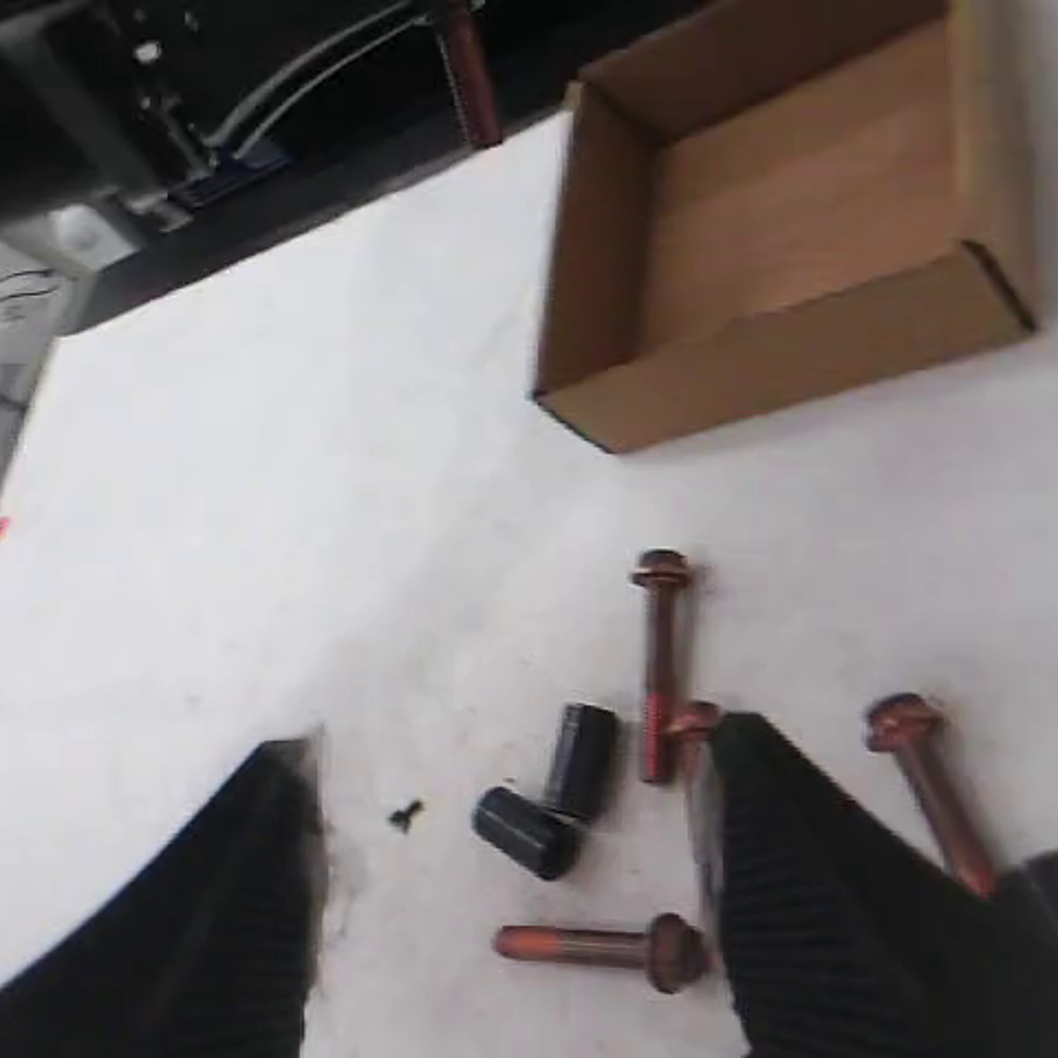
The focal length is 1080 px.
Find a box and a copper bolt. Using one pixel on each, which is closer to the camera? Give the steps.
Box: at (796, 192), depth ~ 39.0 cm
Copper bolt: at (904, 726), depth ~ 27.7 cm
Compare the depths: 27.7 < 39.0
Closer: copper bolt
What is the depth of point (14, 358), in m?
2.380
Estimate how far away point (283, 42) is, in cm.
24.9
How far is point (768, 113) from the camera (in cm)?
41.9
